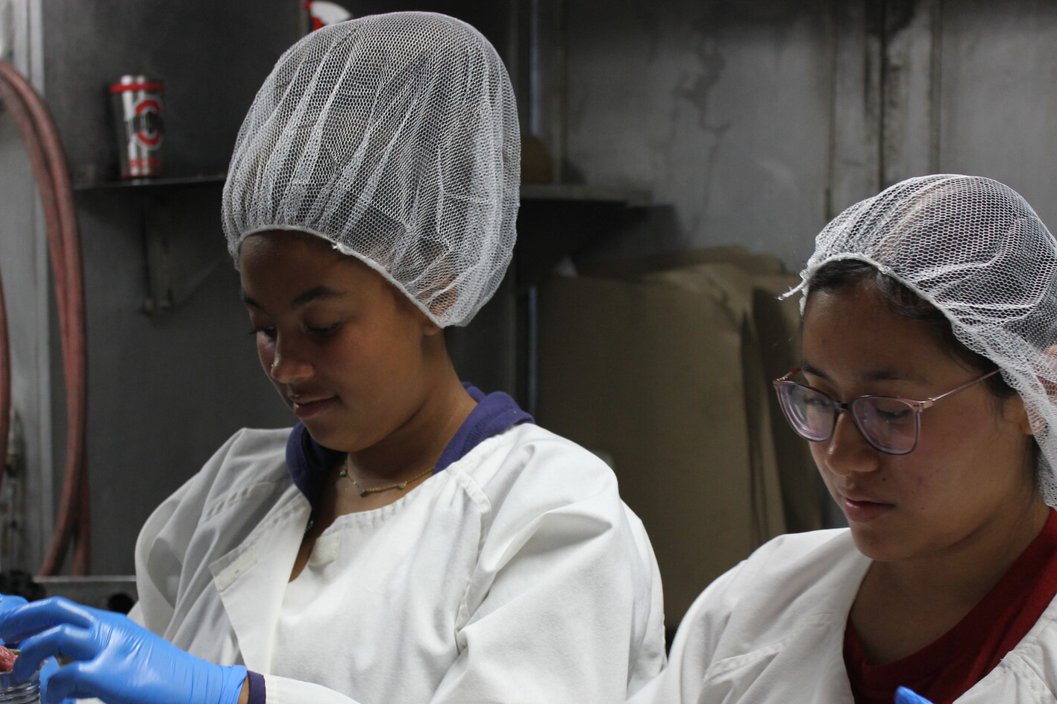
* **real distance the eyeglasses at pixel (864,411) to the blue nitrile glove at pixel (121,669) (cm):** 60
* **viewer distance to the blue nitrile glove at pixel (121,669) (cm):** 166
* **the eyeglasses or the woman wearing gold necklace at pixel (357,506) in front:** eyeglasses
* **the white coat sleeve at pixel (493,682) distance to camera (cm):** 170
